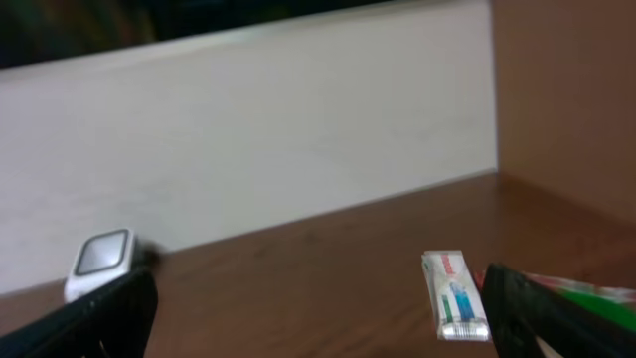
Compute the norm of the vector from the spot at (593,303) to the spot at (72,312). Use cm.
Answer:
~33.8 cm
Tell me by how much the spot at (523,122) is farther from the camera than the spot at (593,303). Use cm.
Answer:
~36.4 cm
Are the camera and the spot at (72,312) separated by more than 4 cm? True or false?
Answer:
true
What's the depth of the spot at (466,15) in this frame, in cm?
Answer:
~61.4 cm
